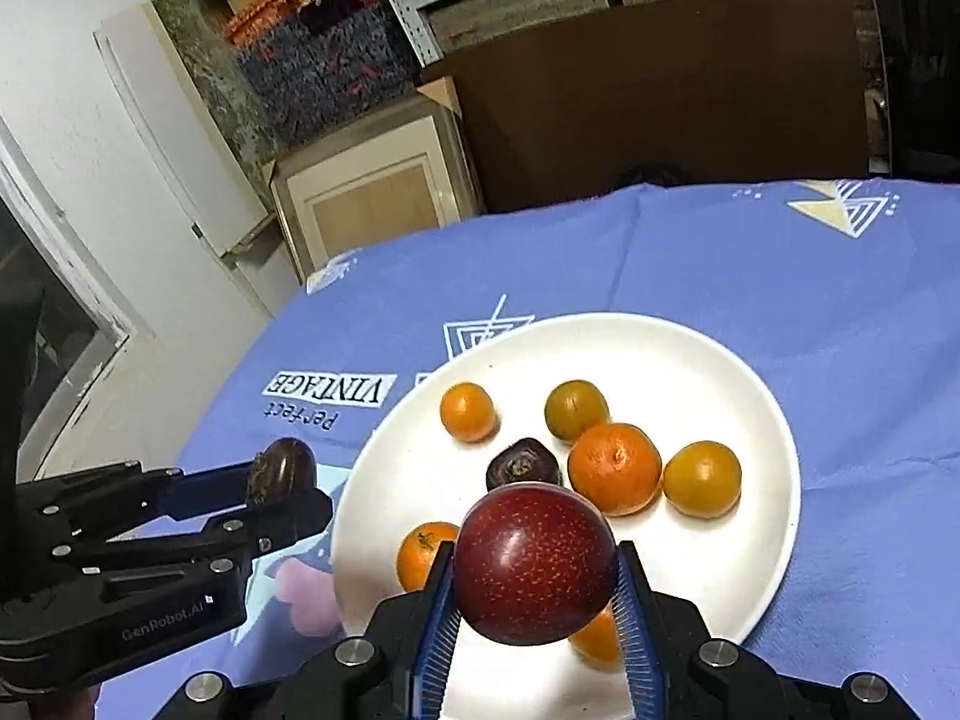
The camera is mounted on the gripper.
Assuming identical actual sizes, which would cover fewer pixels: the red fruit @ <533, 560> or the dark fruit @ <282, 469>? The dark fruit
If we want the dark fruit @ <282, 469> and the red fruit @ <533, 560> less likely to touch, which way should the dark fruit @ <282, 469> be nudged sideways in the picture, left or right? Left
Would the red fruit @ <533, 560> need a longer hook than the dark fruit @ <282, 469> to pull it in to the camera? No
If someone named the wrong side of the red fruit @ <533, 560> for the dark fruit @ <282, 469> from the camera's view, which side would a correction say: right or left? Left
